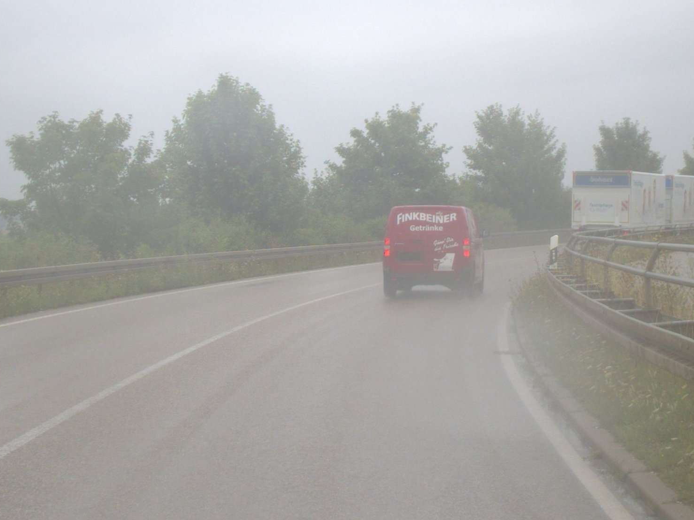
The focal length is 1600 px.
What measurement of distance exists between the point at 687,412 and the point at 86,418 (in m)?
4.79

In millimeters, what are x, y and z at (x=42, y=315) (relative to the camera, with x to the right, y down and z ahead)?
(-4906, 897, 25754)

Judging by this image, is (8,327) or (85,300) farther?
(85,300)

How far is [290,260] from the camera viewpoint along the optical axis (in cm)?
4966

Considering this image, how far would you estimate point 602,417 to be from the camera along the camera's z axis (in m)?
12.0

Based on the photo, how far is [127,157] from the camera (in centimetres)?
4297

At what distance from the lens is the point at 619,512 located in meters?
8.59

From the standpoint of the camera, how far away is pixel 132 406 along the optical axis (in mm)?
13536

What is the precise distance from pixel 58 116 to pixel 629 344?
3293 cm

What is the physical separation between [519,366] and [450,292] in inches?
573

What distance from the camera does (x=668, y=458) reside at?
9548 mm

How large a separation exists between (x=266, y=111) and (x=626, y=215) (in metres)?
18.2

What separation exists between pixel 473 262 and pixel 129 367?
15839 millimetres

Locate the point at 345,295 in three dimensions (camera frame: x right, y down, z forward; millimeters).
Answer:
(-26, 726, 33170)

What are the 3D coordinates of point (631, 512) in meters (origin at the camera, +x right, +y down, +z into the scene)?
(1.51, 1.33, 8.56)

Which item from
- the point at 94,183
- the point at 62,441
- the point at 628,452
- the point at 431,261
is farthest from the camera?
the point at 94,183

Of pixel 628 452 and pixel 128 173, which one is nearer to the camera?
pixel 628 452

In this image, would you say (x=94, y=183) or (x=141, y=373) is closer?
(x=141, y=373)

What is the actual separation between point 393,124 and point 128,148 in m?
33.6

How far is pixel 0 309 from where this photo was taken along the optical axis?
2474 centimetres

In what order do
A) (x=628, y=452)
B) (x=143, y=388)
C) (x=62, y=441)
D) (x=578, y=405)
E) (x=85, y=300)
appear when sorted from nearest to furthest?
(x=628, y=452) < (x=62, y=441) < (x=578, y=405) < (x=143, y=388) < (x=85, y=300)

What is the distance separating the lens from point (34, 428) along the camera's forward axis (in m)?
11.8

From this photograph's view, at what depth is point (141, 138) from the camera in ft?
147
